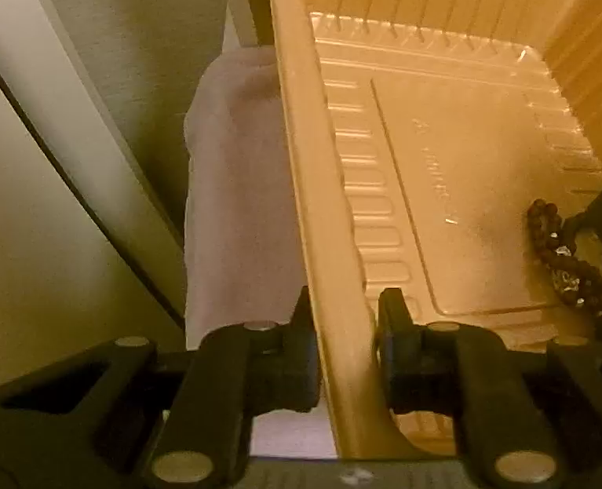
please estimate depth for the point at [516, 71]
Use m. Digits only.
0.308
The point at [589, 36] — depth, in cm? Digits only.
29.0
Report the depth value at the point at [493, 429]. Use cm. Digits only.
6.9
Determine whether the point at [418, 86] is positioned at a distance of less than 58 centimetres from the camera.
yep
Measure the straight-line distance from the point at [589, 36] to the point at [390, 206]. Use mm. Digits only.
175
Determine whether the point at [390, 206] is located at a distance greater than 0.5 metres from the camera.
nope
